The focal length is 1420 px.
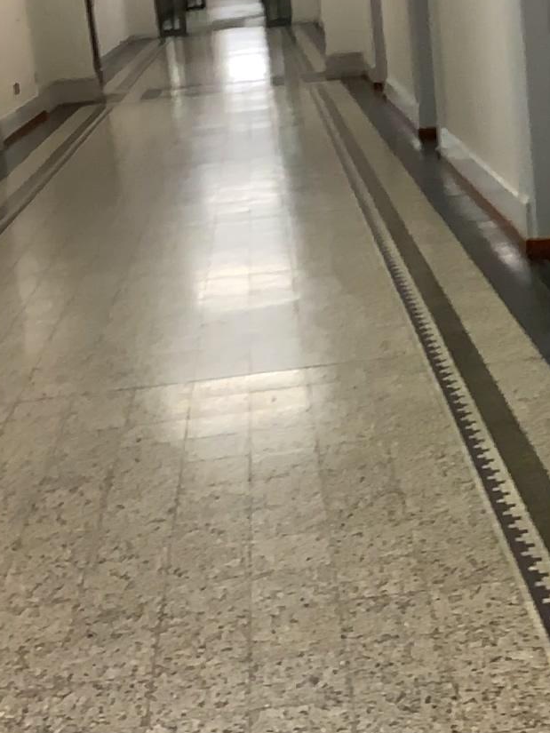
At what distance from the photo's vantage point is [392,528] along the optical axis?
3.57 meters

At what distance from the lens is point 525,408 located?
420 centimetres

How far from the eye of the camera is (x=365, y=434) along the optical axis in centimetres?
418

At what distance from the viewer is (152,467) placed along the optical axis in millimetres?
4131

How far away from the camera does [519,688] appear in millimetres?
2781

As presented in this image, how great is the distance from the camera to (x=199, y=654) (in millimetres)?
3075

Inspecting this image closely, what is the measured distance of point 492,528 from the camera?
349 cm

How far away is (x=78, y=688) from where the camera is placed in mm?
3004
